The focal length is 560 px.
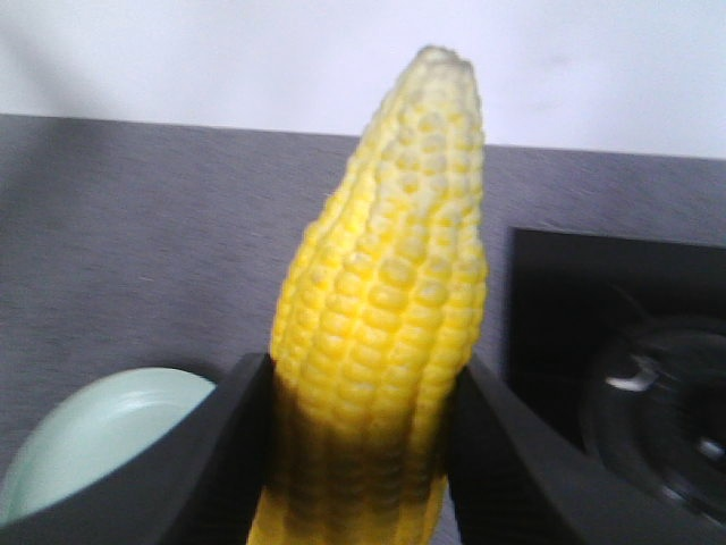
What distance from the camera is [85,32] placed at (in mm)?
577

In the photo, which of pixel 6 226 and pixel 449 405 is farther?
pixel 6 226

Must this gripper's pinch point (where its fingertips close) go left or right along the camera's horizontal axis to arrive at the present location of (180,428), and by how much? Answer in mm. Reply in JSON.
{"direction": "left", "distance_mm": 28}

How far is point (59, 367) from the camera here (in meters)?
0.51

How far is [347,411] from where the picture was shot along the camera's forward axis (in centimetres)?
10.2

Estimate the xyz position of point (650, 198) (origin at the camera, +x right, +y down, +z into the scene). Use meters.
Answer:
(0.265, -0.051, 0.527)

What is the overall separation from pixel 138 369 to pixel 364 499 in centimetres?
43.7

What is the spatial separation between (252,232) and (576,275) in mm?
308

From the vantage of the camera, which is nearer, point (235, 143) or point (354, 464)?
point (354, 464)

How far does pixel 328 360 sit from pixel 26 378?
506 millimetres

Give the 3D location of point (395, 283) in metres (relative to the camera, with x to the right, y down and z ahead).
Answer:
(0.006, 0.005, 0.100)

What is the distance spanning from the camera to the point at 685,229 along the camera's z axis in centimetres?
50.4

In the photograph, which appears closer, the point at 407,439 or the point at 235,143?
the point at 407,439

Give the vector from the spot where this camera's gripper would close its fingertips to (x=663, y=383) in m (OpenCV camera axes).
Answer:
(0.207, 0.061, 0.275)

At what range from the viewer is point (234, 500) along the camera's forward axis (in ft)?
0.28

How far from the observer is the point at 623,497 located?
0.07m

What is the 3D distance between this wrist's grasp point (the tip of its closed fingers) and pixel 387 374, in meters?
0.02

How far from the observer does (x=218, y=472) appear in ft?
0.25

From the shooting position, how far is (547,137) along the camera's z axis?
0.57 metres

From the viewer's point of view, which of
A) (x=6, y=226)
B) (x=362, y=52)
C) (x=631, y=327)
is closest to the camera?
(x=631, y=327)

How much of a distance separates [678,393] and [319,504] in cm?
36.8

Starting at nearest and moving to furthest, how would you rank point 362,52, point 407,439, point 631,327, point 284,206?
point 407,439 < point 631,327 < point 362,52 < point 284,206

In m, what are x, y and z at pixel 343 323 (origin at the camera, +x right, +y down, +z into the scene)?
(-0.004, 0.013, 0.101)

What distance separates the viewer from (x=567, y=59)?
489 millimetres

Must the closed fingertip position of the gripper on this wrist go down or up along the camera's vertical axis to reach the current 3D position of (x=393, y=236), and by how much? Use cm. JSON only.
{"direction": "up", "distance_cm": 3.3}

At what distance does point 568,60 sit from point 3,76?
2.046 feet

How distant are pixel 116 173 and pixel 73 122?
0.410 ft
